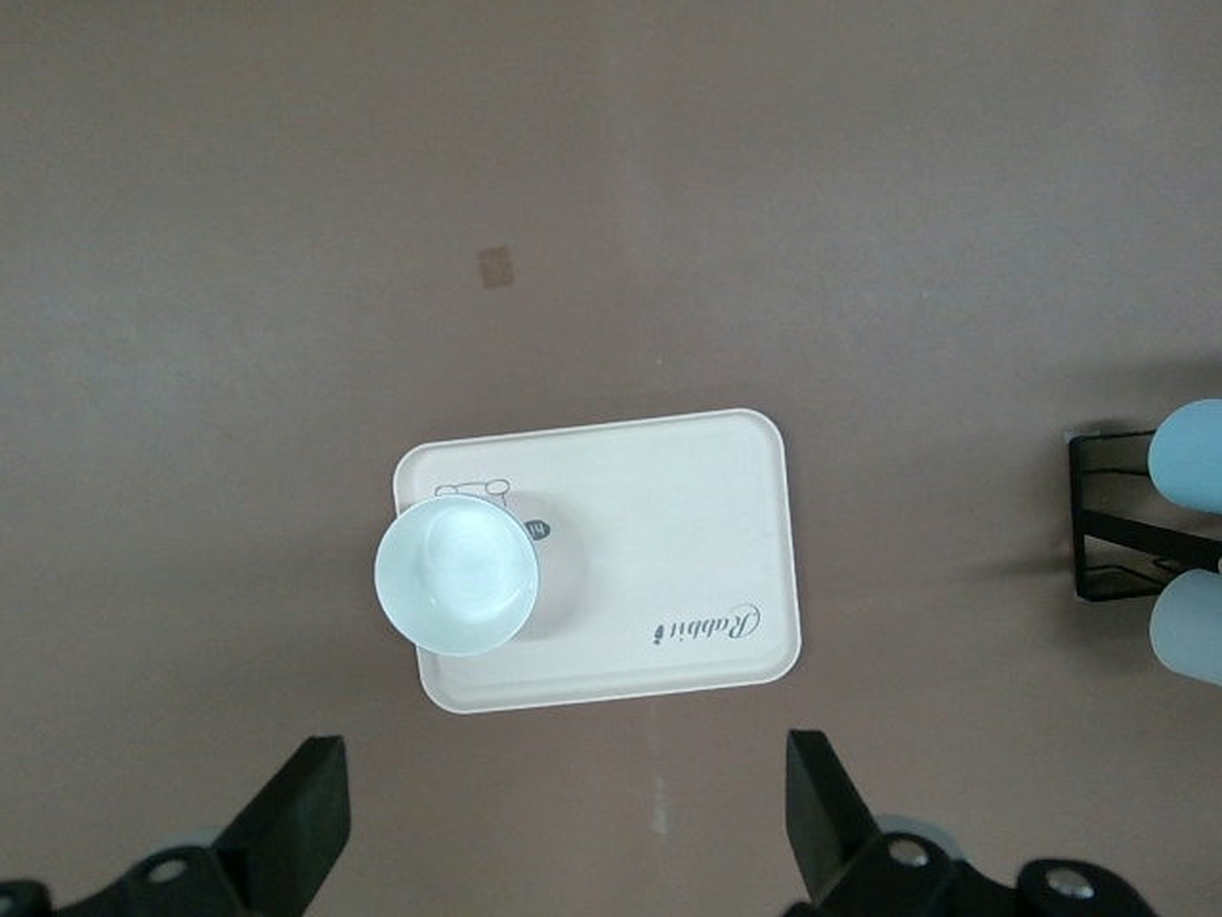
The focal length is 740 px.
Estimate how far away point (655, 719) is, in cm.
60.2
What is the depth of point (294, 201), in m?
0.568
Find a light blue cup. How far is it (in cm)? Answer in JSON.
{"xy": [1186, 447], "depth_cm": 47.1}
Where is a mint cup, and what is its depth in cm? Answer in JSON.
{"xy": [455, 564], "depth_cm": 57.6}
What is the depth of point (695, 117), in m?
0.556
